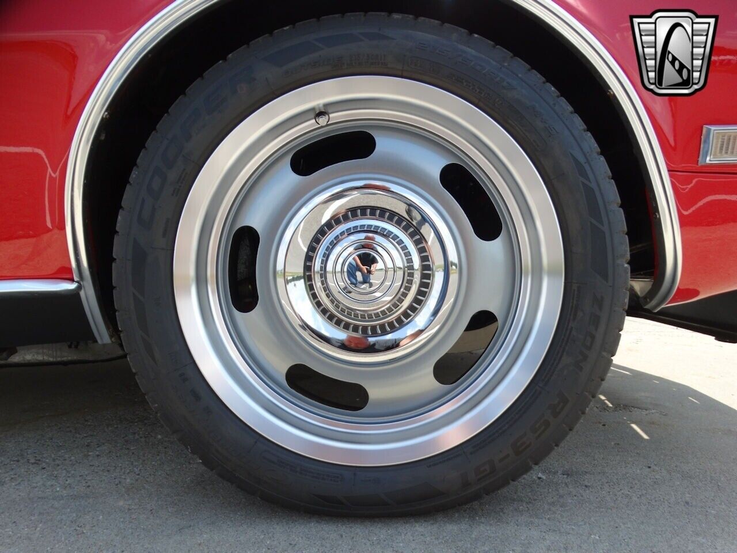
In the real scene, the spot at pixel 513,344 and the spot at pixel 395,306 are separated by 157 millimetres, point to point.
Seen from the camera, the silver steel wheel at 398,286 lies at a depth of 989 millimetres.
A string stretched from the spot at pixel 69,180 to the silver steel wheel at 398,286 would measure 424 millimetres.
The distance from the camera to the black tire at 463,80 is 933 millimetres.
